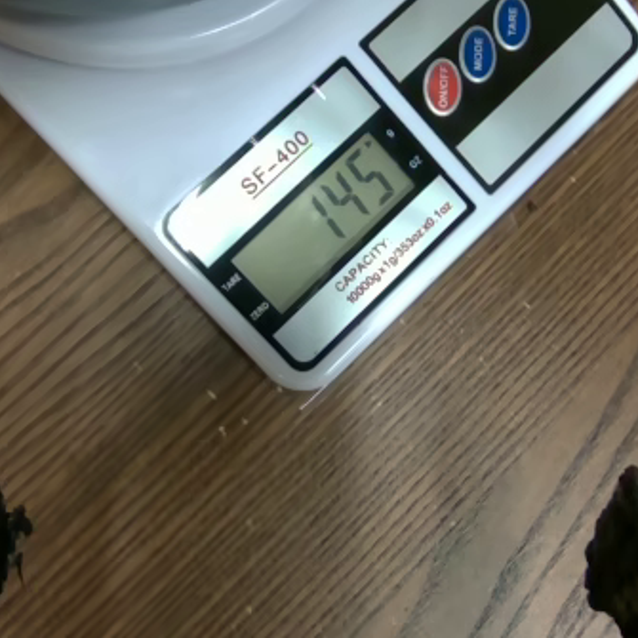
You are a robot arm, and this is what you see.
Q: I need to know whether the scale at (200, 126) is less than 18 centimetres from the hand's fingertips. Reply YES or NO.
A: YES
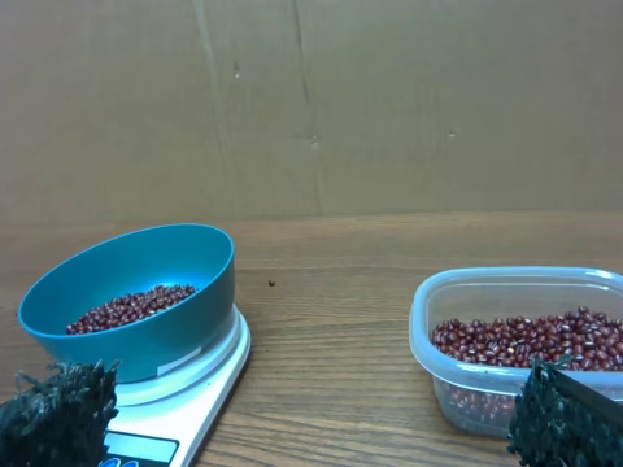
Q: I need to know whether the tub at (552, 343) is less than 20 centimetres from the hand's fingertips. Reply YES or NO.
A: NO
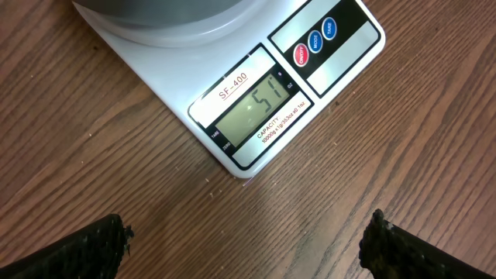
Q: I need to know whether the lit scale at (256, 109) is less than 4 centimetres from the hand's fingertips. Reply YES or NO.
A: NO
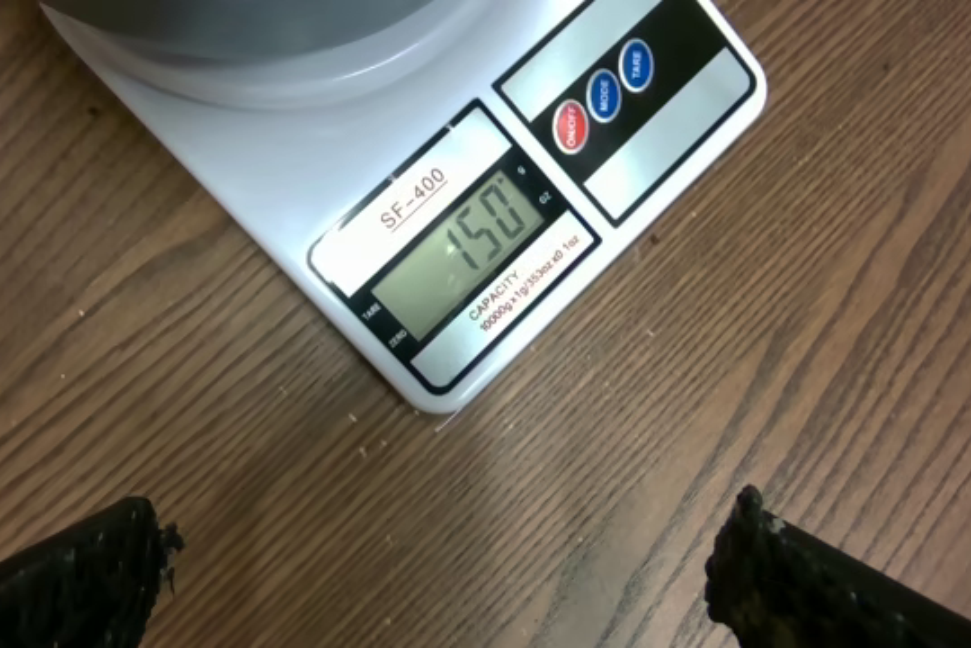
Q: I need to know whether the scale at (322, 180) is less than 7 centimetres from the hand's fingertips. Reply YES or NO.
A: NO
